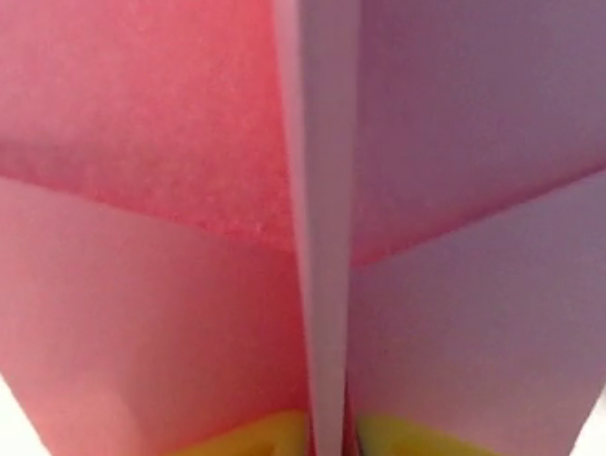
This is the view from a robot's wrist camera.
Find the real distance, not the image one, between point x=72, y=255 and point x=220, y=154. [metres] Leave out the unit.
Answer:
0.021
Tell me the distance from the viewpoint to the paper plane located at x=191, y=101. [metres] Leave out the unit.
Answer:
0.077
Depth of point x=524, y=398 from the viewer, in metres? Leave out the unit.
Answer:
0.101
Checking: how far is point x=99, y=39 from my camera right now, in metres? Leave out the unit.
Answer:
0.077
Please report the distance between the lens and point x=32, y=17. [metres] Leave out the unit.
Answer:
0.077
